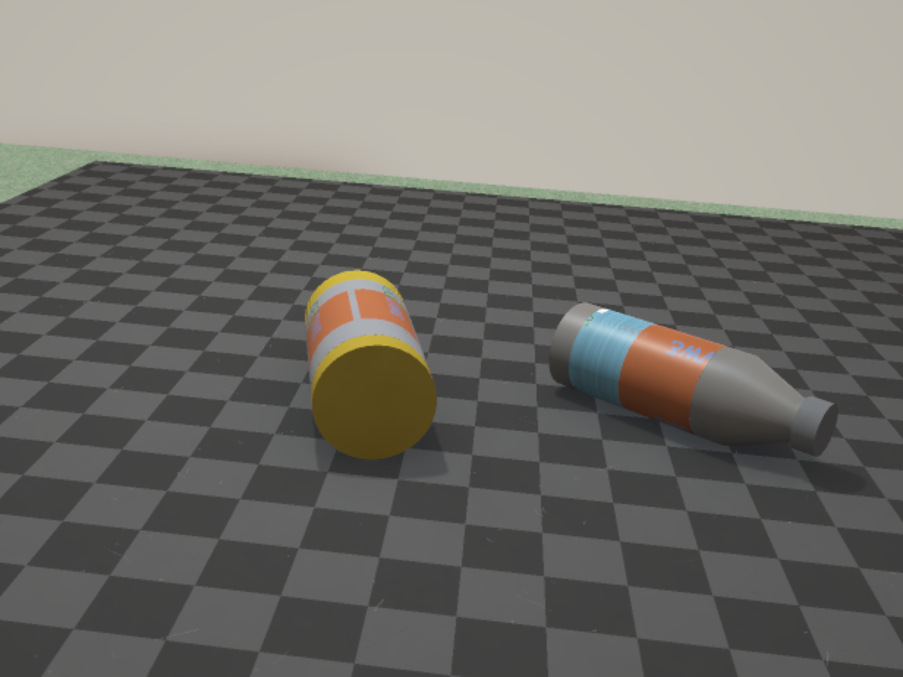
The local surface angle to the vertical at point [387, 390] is 0 deg.
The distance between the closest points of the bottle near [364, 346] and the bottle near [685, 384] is 3.3 inches.
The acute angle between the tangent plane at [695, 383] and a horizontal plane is 64 deg.
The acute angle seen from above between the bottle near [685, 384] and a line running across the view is 41 deg.
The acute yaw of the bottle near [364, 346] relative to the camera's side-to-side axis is 80 deg.
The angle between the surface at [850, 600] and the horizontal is 0 deg.
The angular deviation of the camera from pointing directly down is 70 deg.
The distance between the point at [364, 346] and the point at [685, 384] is 7.3 inches.
